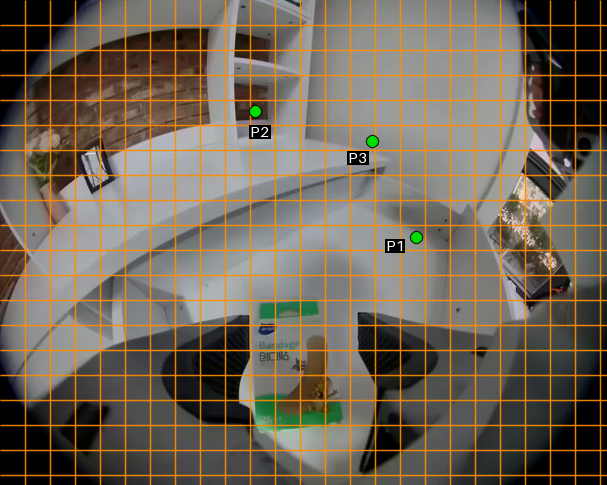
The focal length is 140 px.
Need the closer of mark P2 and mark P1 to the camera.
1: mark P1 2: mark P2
1
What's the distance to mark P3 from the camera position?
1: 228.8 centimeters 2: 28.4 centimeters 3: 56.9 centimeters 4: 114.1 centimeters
3
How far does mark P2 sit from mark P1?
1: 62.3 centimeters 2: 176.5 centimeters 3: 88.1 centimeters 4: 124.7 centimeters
3
